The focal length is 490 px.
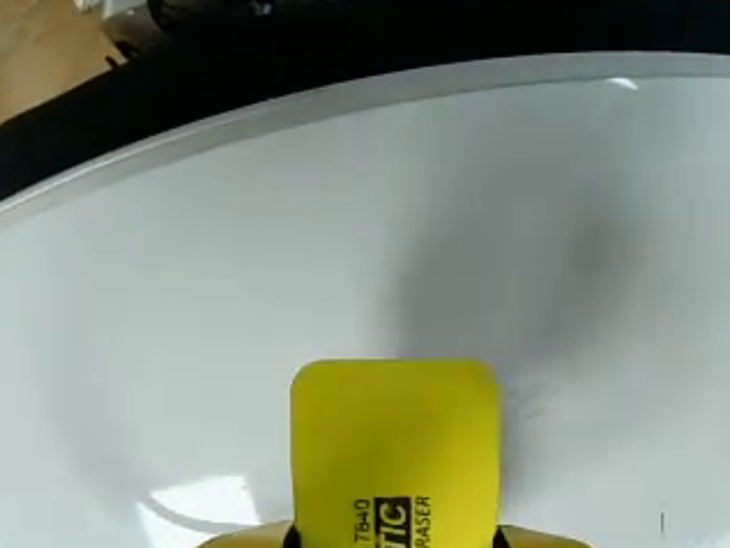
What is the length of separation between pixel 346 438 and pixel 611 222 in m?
0.17

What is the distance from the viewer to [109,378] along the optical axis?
7.67 inches

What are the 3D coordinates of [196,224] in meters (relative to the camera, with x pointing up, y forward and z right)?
(0.023, 0.204, -0.074)

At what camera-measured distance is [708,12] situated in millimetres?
228

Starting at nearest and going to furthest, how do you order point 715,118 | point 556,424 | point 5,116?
point 556,424 → point 715,118 → point 5,116

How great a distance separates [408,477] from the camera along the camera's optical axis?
93 mm

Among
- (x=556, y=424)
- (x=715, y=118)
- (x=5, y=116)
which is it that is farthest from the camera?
(x=5, y=116)

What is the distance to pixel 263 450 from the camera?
19.1 centimetres

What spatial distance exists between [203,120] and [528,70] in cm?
15.6

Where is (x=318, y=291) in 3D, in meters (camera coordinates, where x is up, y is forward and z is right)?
(-0.007, 0.200, -0.019)

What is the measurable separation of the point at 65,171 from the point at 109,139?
0.03m

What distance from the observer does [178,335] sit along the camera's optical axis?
0.648 feet

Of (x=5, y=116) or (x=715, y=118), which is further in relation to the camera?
(x=5, y=116)

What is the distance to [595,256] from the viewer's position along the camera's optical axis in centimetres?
20.2

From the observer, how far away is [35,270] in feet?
0.66

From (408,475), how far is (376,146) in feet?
0.49

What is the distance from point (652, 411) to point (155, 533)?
0.24 metres

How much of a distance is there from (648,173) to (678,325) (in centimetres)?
7.6

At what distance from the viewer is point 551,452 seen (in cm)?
19.1

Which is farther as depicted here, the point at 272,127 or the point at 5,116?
the point at 5,116

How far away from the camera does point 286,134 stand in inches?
8.23

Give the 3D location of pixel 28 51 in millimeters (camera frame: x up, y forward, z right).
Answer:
(669, 1054, -979)
